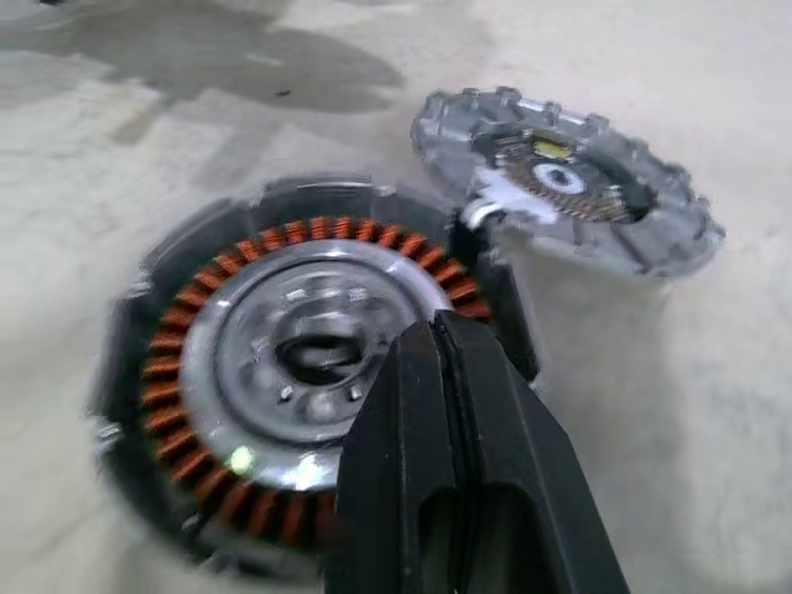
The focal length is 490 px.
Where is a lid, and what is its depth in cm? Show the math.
Location: (587, 192)
Edge pixels: (413, 134), (724, 232)
Size in the image = √((724 - 413)² + (232 - 134)²) = 326 px
Real size ≈ 8.6 cm
Depth = focal length · real size / size in the image = 490 · 8.6 / 326 = 12.9 cm
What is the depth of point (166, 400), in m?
0.088
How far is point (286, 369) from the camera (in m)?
0.101
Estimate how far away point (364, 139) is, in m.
0.161
